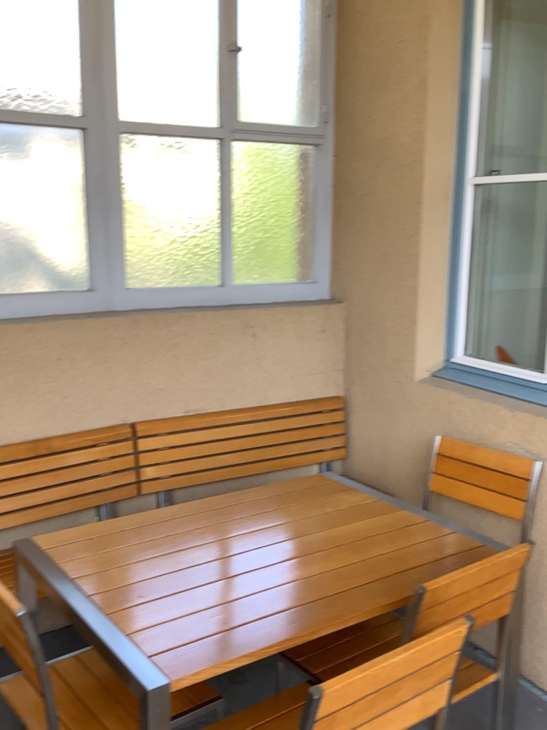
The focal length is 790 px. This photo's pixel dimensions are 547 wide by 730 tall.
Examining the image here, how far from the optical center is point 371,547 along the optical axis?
2263mm

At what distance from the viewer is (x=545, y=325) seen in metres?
3.60

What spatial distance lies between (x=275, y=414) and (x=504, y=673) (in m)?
1.57

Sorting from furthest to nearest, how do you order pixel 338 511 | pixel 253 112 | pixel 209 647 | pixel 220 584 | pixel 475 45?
pixel 253 112 → pixel 475 45 → pixel 338 511 → pixel 220 584 → pixel 209 647

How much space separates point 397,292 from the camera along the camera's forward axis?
345cm

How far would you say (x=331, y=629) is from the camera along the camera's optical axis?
1876 millimetres

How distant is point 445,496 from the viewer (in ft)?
10.0

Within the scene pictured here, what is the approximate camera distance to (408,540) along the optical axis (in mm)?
2321

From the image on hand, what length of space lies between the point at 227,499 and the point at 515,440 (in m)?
1.08

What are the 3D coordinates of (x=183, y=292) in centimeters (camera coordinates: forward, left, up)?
(349, 40, 32)

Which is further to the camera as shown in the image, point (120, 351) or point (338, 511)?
point (120, 351)

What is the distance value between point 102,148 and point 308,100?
1.03m

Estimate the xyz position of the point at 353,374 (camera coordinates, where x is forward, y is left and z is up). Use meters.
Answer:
(3.78, -0.38, -0.04)

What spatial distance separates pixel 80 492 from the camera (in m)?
3.14

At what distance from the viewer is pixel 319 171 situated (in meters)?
3.76

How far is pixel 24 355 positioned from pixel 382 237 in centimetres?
161

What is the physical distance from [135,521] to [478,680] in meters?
1.10

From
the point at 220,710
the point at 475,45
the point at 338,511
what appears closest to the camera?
the point at 338,511

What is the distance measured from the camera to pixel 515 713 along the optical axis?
2733 millimetres

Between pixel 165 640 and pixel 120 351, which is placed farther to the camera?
pixel 120 351

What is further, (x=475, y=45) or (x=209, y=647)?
(x=475, y=45)

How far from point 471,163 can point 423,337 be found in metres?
0.75

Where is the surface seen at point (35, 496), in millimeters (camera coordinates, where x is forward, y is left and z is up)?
(3031, 913, -503)
